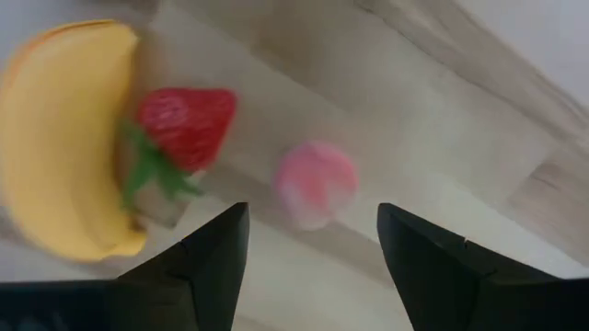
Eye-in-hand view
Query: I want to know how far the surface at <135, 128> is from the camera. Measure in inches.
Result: The surface at <135, 128> sits 3.9 inches from the camera.
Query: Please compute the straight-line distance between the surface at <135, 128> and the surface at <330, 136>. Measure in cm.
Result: Going straight from the surface at <135, 128> to the surface at <330, 136> covers 7.6 centimetres.
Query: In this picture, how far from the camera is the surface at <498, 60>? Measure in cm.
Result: The distance between the lens and the surface at <498, 60> is 12.2 centimetres.
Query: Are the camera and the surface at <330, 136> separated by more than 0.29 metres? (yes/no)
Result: no
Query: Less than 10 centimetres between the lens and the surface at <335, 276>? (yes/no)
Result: no
